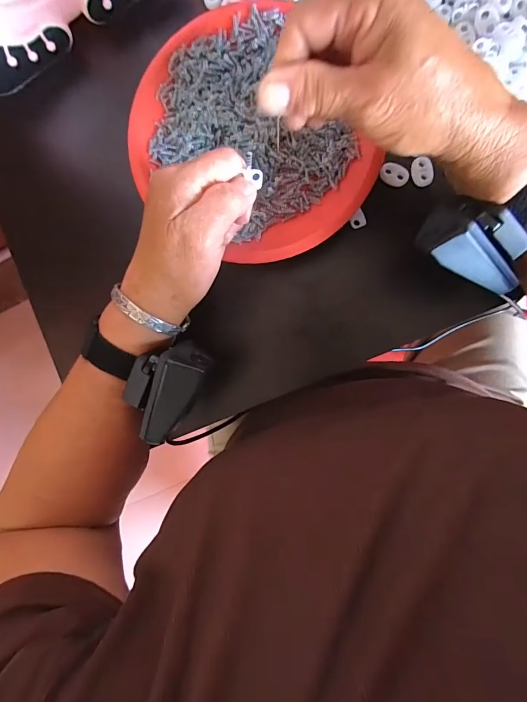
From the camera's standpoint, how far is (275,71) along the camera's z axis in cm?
18.9

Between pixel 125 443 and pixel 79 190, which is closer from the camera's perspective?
pixel 125 443

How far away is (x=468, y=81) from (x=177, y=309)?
0.640 feet

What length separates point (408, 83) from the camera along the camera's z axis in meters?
0.175

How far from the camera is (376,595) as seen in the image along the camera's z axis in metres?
0.152

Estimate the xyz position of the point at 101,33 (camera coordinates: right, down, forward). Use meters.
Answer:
(-0.147, -0.287, 0.327)

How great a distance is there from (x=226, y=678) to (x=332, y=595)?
0.051 meters

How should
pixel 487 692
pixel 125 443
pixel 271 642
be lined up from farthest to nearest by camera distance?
pixel 125 443, pixel 271 642, pixel 487 692

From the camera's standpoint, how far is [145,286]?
0.739 ft

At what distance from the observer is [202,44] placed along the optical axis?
28.5cm

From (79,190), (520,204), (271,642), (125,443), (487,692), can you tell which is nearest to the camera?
(487,692)

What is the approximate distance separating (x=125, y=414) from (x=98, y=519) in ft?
0.311

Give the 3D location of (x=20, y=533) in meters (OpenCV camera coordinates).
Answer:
(-0.170, 0.127, 0.260)

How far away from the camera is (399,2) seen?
6.51 inches

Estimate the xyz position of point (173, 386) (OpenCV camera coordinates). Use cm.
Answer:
(-5.6, 2.1, 22.7)

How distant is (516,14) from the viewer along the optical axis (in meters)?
0.271

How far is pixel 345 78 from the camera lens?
0.184 m

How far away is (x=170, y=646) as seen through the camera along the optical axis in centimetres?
16.0

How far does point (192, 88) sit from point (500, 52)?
23.2 centimetres

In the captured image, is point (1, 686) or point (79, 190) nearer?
point (1, 686)

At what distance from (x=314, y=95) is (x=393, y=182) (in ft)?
0.417

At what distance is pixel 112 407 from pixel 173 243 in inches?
4.78

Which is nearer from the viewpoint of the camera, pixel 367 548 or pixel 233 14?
pixel 367 548
